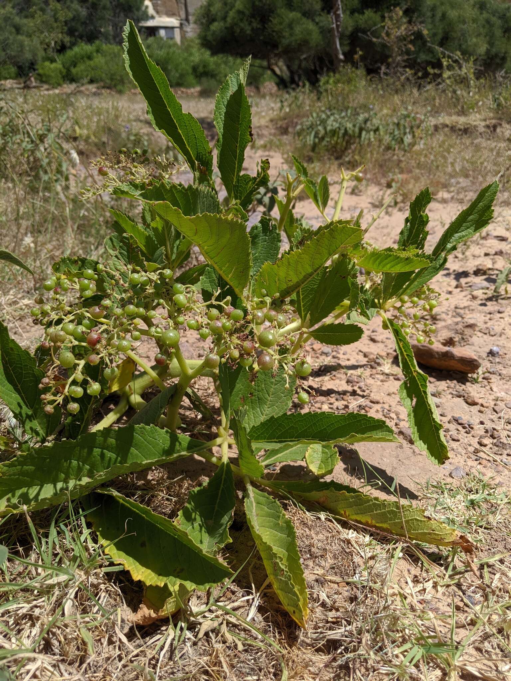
The reddish brown rock or the large green leaf at (373, 512), which one's closer? The large green leaf.
Which of the spot at (248, 570) or the spot at (510, 367) is the shorter distance from the camera? The spot at (248, 570).
What depth would a depth sensor at the camera report for the spot at (46, 541) (cm)? No need to be exact. About 55 cm.
Does the berry cluster at (155, 315) fall at a range of less than 100 cm from the camera? (yes/no) Yes.
is the camera less than 80 cm away from the spot at (503, 533)
(yes/no) Yes.
What is the direct line distance between the reddish brown rock at (446, 358) and the large green leaf at (373, 512) (cm)? No need to be exact. About 29 cm.
